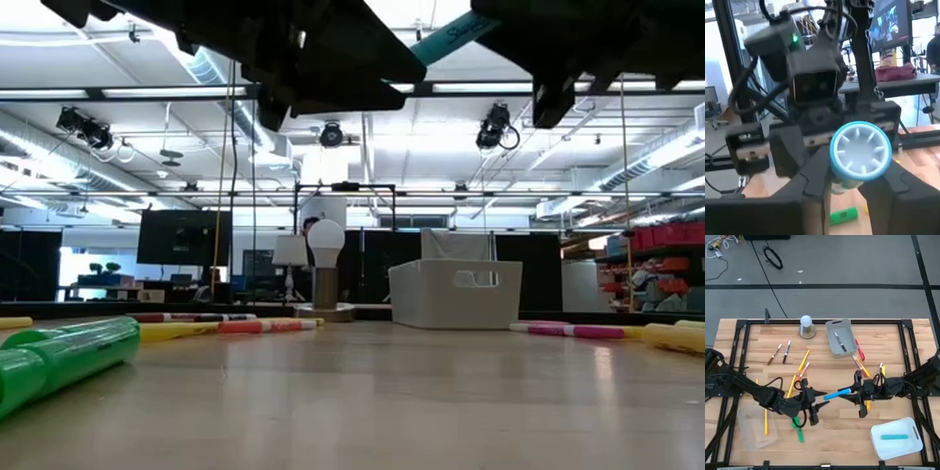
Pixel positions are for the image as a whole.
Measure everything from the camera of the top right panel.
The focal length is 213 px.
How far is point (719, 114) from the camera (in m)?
4.68
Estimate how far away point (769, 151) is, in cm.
21.5
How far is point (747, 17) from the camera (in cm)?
412.2
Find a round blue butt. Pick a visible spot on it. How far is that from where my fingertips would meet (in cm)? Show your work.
Where the fingertips would meet: pixel (846, 154), depth ~ 10.9 cm
Round blue butt: pixel (861, 151), depth ~ 7.6 cm
Forward = object depth - fingertip depth = 7.6 - 10.9 = -3.3 cm
Right of the fingertips ~ 0.2 cm
Down from the fingertips ~ -0.7 cm
Distance = sqrt(forward**2 + right**2 + down**2) = sqrt((-3.3)**2 + 0.2**2 + (-0.7)**2) = 3.4 cm
